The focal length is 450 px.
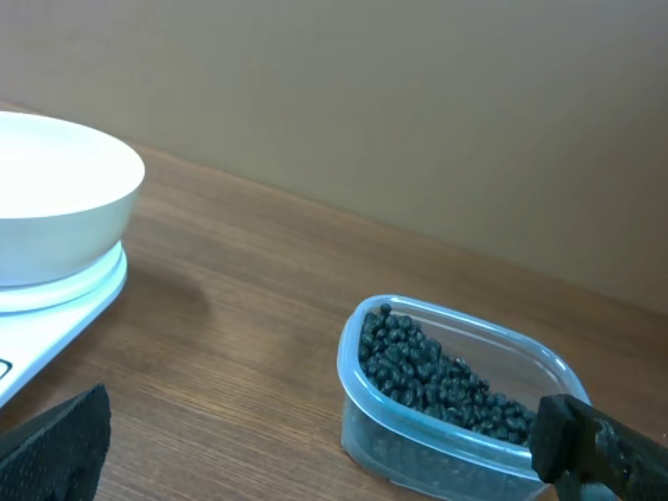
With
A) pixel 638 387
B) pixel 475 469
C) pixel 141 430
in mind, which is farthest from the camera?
pixel 638 387

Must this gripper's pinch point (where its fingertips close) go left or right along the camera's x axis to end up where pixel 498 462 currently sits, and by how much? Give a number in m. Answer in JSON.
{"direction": "right", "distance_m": 0.087}

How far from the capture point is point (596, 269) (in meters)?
0.61

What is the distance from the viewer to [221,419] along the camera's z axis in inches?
11.35

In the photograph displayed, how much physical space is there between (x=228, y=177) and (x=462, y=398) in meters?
0.43

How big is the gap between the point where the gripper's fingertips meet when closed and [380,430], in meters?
0.17

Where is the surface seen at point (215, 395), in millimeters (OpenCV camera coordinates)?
(-80, 98, 303)

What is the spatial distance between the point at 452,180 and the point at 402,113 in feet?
0.36

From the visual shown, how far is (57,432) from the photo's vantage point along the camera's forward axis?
0.08 metres

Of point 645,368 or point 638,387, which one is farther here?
point 645,368

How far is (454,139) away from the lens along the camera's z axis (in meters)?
0.57

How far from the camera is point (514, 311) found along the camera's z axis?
51.4cm

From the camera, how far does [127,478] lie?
24.1cm

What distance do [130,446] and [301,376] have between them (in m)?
0.13

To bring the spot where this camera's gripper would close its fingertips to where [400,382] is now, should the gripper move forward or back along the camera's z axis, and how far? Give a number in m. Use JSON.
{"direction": "forward", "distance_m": 0.164}

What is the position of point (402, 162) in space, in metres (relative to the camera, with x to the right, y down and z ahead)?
(0.090, -0.115, 0.589)

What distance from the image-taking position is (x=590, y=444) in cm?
8.0

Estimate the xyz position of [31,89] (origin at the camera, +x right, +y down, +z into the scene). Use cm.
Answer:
(-42.4, -22.5, 62.1)

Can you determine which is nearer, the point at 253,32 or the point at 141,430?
the point at 141,430

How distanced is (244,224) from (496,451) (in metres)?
0.36

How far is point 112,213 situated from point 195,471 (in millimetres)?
165

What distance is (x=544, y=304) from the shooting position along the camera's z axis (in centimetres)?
55.3

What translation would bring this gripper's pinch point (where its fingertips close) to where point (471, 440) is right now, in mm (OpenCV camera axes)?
(72, 63, 137)

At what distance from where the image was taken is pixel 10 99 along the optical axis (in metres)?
0.63

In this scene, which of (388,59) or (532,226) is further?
(532,226)

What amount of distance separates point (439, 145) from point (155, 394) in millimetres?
440

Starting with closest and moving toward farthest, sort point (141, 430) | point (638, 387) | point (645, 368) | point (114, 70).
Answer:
point (141, 430) → point (638, 387) → point (645, 368) → point (114, 70)
